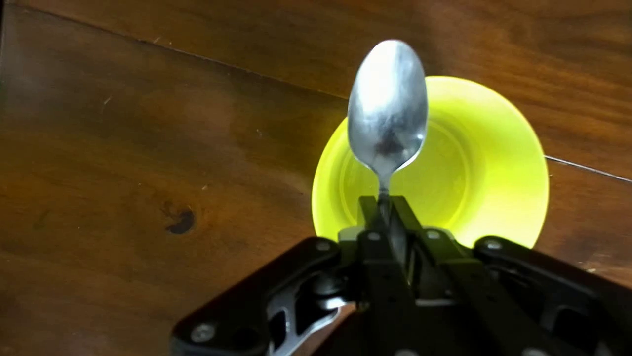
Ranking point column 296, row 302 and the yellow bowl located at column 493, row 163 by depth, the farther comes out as the yellow bowl located at column 493, row 163.
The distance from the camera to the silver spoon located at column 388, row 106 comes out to 154mm.
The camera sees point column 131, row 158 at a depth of 216mm.
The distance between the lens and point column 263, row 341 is 86mm.
